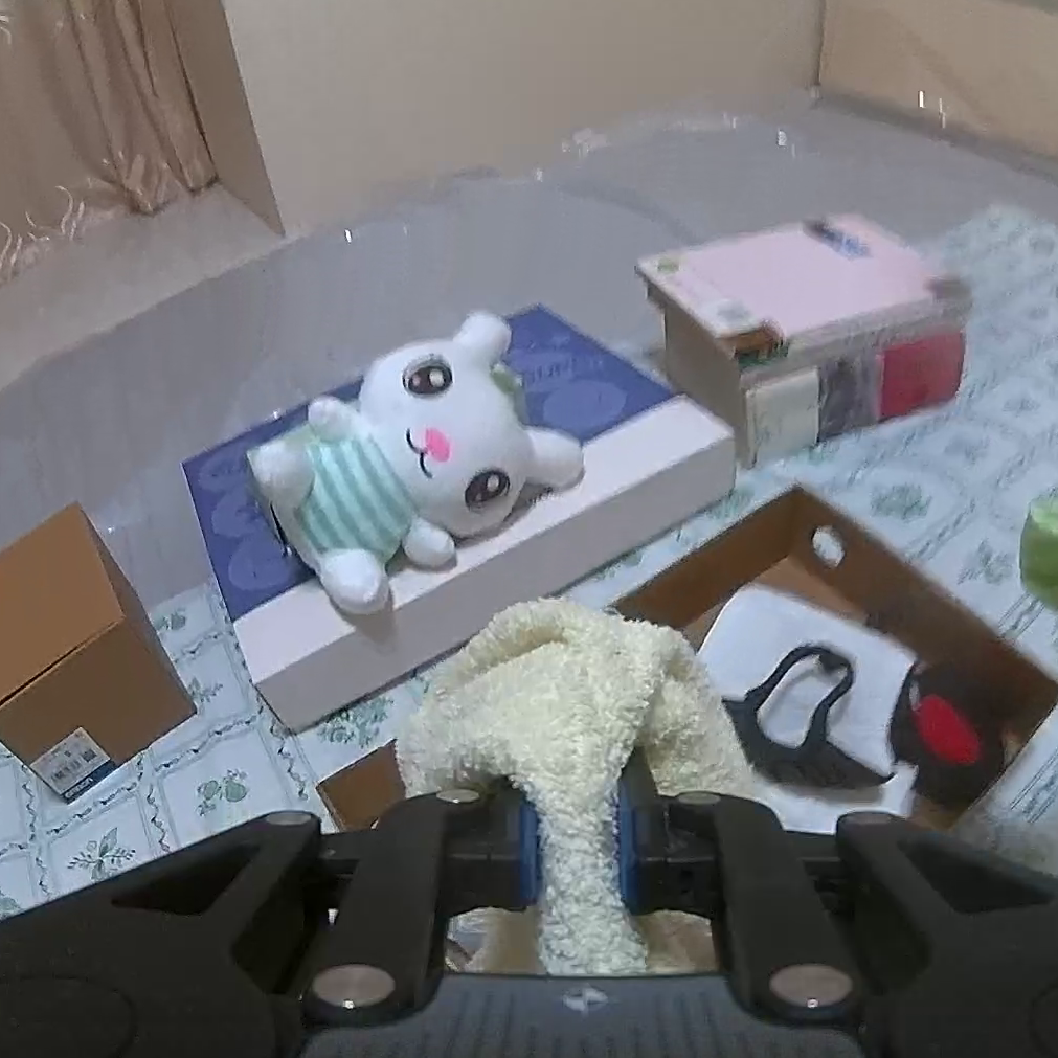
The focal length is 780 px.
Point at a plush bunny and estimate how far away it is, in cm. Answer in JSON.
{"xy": [408, 469], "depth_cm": 43.8}
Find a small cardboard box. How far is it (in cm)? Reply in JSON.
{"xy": [77, 687], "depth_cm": 40.7}
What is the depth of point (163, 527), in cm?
62.2
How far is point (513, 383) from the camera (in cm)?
52.7
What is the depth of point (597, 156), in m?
1.174
